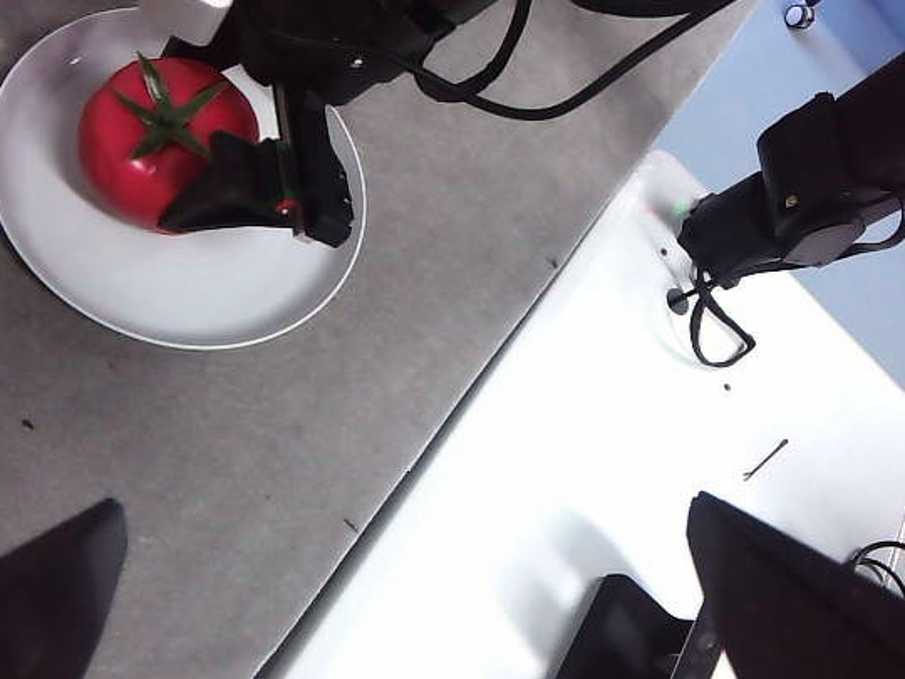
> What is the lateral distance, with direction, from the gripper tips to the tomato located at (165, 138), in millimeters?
111 mm left
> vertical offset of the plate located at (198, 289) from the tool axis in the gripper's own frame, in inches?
1.7 in down
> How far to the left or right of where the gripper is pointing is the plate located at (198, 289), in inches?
4.2 in left
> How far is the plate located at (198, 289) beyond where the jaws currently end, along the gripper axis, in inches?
10.4 in
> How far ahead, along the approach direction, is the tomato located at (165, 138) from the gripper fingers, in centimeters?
24.7 cm
